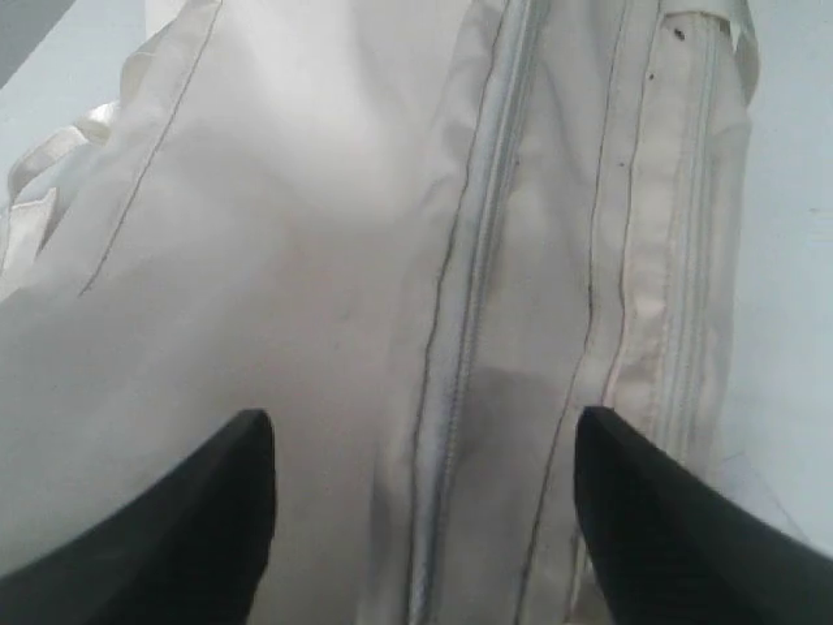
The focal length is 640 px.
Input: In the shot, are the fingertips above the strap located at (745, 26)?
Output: No.
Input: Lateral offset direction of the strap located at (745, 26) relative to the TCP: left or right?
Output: I'm going with right.
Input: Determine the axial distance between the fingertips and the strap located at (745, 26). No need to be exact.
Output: I'd say 0.14 m.
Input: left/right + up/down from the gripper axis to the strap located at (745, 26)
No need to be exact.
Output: Move 0.11 m right and 0.08 m up.
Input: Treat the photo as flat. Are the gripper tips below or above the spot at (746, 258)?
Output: In the photo, the gripper tips are below the spot at (746, 258).
